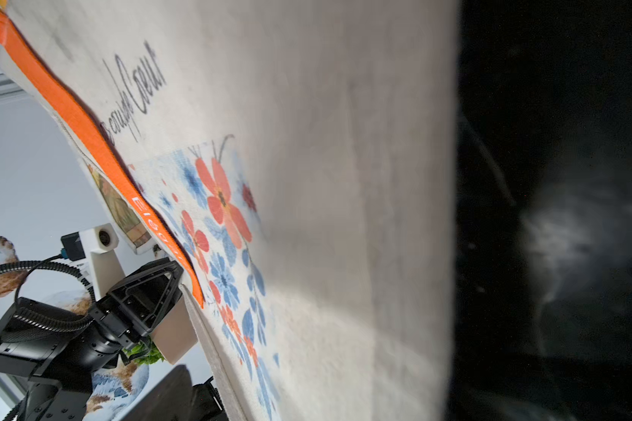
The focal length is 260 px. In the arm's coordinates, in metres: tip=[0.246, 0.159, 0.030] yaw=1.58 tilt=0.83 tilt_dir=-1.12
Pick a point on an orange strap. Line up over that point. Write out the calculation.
Orange strap: pixel (62, 103)
Spot straight below the gripper: (328, 344)
Gap right in the picture ~ -0.243 m
Gap up in the picture ~ 0.031 m
Picture right, in the arm's axes = (cos(yaw), sin(yaw)) = (cos(1.58), sin(1.58)) = (-0.009, 1.000)
Picture up, in the arm's axes = (-sin(yaw), cos(yaw)) = (-1.000, -0.009)
Move = gap right * picture right + gap up * picture up = -0.243 * (-0.009, 1.000) + 0.031 * (-1.000, -0.009) = (-0.029, -0.243) m
Goal = tip + move = (0.246, 0.159) + (-0.029, -0.243) = (0.217, -0.084) m
Length of the move = sqrt((-0.029)**2 + (-0.243)**2) = 0.245 m
Lined up to begin with (within 0.02 m)? 0.245 >= 0.02, so no
